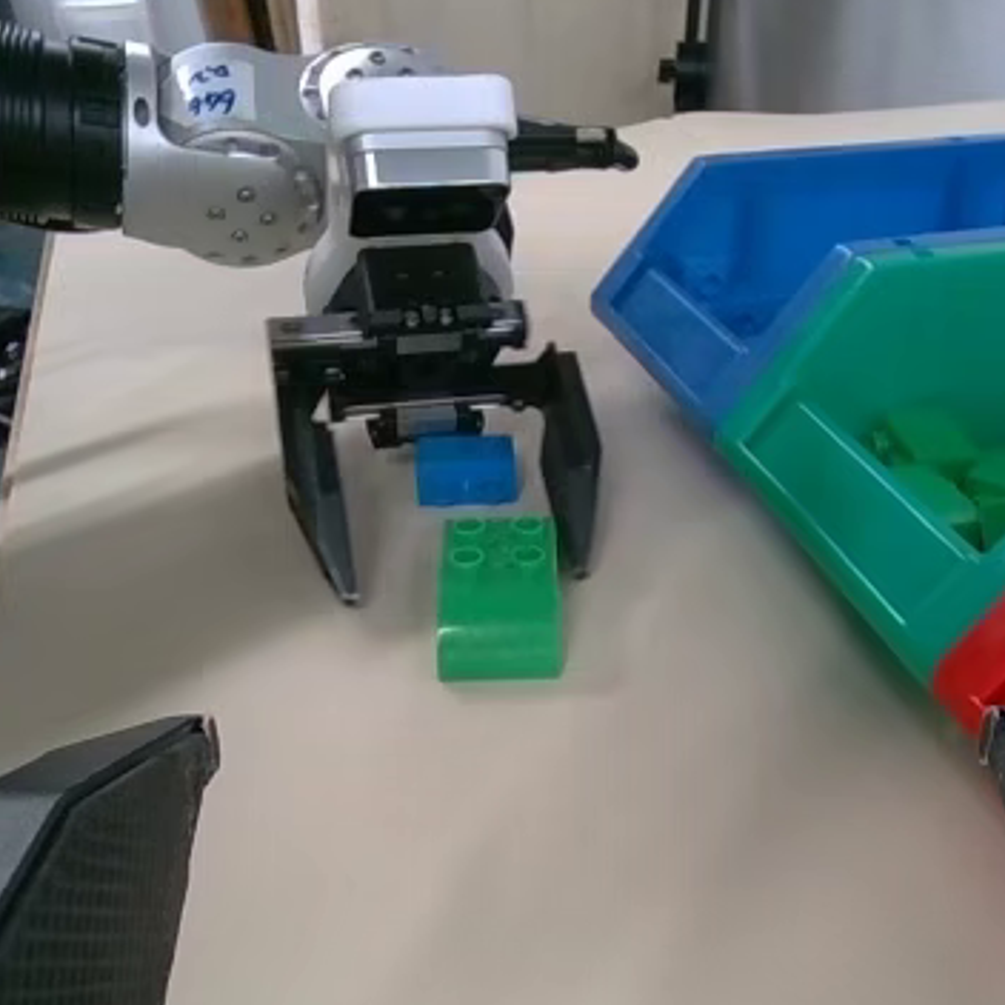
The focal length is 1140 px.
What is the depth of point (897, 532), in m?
0.27
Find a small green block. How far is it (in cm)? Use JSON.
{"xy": [926, 486], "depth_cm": 29.2}
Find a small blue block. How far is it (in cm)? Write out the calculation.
Position in the image: (463, 472)
Opposite edges: (418, 471), (515, 471)
Apparent size = 515 - 418 = 97 px
Physical size: about 3.0 cm
Depth = focal length * physical size / apparent size = 1140 * 3.0 / 97 = 35.3 cm
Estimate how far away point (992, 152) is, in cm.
42.7
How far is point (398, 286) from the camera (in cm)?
32.8
